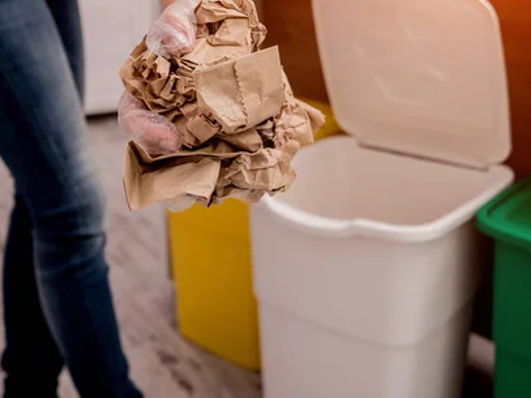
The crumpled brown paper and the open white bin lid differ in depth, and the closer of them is the crumpled brown paper.
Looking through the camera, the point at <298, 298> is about 1.85 meters away.
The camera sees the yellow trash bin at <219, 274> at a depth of 2.16 meters.
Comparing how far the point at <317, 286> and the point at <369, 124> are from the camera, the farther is the point at <369, 124>.
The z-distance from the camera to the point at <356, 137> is 2.12 meters.
